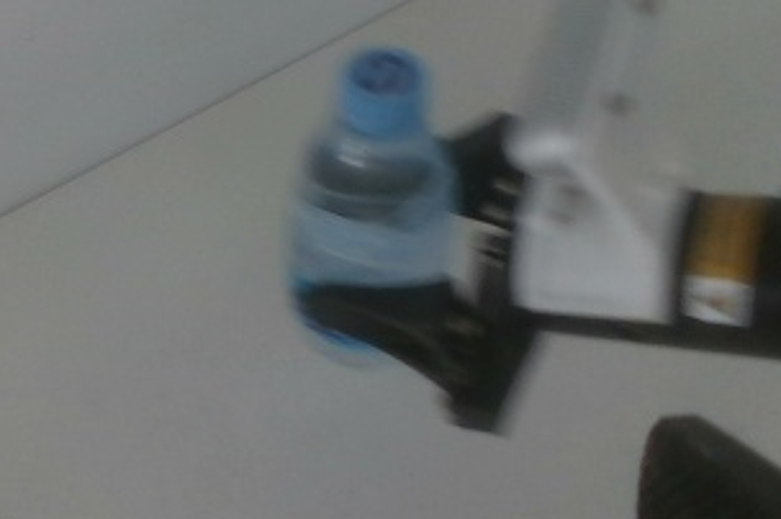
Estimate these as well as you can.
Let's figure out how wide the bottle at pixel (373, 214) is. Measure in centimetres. 5.6 centimetres or so.
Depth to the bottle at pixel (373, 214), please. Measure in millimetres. 414 millimetres or so.
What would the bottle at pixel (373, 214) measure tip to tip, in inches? Approximately 3.4 inches.
